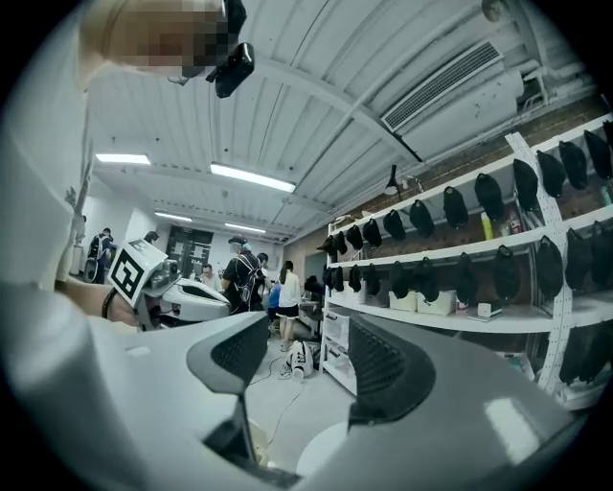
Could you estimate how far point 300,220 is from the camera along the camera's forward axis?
416.0cm

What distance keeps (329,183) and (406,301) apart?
2.159 meters

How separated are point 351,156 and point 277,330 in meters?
3.348

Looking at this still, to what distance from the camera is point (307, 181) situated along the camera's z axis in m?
2.452

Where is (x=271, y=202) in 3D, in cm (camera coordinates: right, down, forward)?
(-87.4, -92.6, 327.8)

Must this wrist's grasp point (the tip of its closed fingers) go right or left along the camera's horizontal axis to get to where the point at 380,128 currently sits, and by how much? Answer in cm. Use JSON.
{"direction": "right", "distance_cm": 71.2}

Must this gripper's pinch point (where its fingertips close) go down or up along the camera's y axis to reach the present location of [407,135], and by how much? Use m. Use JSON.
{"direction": "up", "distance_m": 1.055}

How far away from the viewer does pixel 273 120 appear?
131.7 centimetres

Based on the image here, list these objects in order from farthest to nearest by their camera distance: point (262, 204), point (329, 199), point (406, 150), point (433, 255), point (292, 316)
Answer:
point (262, 204)
point (329, 199)
point (292, 316)
point (406, 150)
point (433, 255)

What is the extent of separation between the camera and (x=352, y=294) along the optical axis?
1354 millimetres

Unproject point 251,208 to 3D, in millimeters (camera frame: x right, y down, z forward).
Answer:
(-1514, -887, 3616)

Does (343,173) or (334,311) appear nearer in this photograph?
(334,311)

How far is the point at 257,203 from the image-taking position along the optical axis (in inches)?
132.03

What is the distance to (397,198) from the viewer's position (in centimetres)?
169.1

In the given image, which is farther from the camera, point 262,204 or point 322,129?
point 262,204

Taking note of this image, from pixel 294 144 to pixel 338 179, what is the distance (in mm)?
972

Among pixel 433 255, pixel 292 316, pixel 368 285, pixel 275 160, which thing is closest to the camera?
pixel 433 255

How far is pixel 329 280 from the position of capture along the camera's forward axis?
163.3 cm

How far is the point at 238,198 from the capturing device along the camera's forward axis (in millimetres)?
3130

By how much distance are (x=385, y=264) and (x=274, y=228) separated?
390.0cm

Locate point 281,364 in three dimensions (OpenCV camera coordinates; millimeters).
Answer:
(-372, 1665, 1587)

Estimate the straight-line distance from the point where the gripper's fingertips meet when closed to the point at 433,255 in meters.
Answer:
1.002

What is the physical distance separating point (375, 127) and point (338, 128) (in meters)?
0.370

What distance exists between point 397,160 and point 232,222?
4259 millimetres

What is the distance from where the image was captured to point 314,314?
2327mm

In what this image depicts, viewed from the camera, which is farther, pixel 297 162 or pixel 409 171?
pixel 297 162

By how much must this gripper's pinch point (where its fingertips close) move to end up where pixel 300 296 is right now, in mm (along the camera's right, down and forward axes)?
(-136, 892, 2283)
